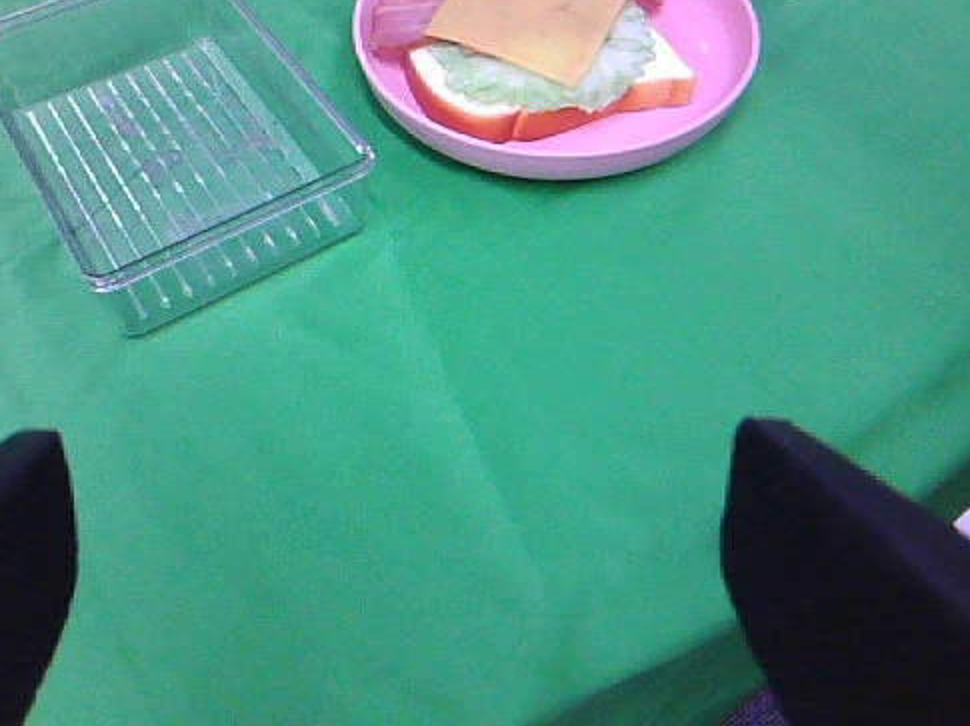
The side-to-side move that centers the gripper on the cheese square is 7.3 cm to the right.
The reddish bacon strip at (x=403, y=13) sits 53.3 cm from the camera.
For the fingertips to be even with the cheese square, the arm must advance 42.7 cm.
Centering the tool tip on the reddish bacon strip at (x=403, y=13) calls for a sideways translation of 1.0 cm to the right.
